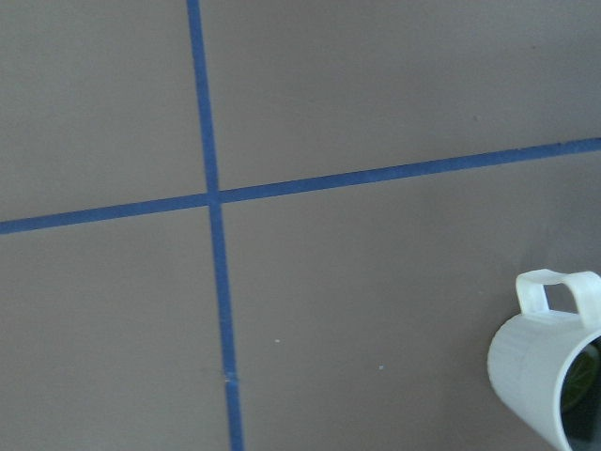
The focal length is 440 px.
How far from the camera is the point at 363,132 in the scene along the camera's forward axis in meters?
0.34

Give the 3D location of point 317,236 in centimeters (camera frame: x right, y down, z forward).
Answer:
(1.3, 0.6, 33.2)

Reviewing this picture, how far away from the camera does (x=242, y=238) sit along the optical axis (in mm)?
334

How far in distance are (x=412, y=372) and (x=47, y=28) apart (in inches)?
15.53

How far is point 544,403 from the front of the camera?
0.24m

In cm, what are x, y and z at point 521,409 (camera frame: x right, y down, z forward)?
(13.8, 11.3, 27.2)

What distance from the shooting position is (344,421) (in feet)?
1.05

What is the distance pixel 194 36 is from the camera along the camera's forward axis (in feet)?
1.14

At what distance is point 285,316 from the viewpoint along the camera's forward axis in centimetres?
32.8

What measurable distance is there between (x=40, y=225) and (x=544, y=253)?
15.17 inches

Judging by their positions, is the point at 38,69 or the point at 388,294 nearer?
the point at 388,294

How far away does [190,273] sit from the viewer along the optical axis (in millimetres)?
333

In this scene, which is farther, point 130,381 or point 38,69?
point 38,69

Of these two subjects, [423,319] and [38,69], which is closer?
[423,319]

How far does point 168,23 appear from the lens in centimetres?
34.9

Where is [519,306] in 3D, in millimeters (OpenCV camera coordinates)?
(162, 58, 323)

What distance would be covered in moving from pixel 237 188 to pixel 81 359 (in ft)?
0.57

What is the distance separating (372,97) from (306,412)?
0.24 meters

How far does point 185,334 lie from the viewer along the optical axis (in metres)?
0.33

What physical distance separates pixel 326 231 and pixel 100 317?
18.4 centimetres

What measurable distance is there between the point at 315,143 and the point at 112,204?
0.540 ft
